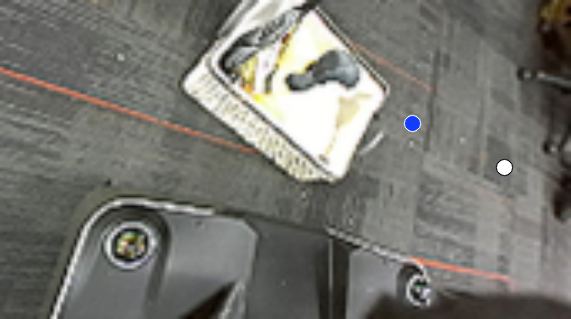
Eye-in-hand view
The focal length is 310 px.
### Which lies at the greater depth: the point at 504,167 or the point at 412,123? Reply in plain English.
The point at 504,167 is more distant.

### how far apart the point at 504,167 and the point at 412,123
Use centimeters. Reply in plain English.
It's about 61.0 cm.

